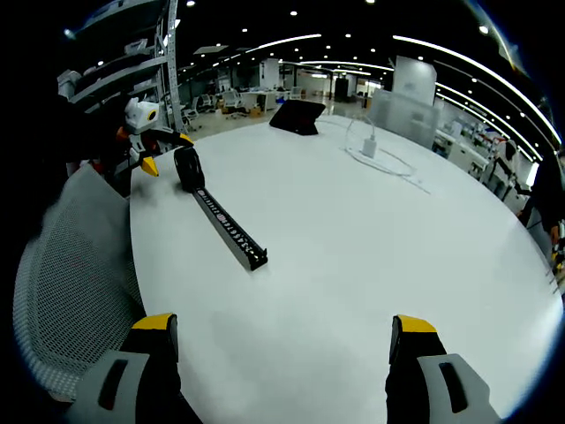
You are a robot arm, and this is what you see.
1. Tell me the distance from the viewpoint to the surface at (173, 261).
Approximately 219mm.
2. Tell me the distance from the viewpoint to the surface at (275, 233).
Approximately 256mm.
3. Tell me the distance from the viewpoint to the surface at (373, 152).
Approximately 463mm.
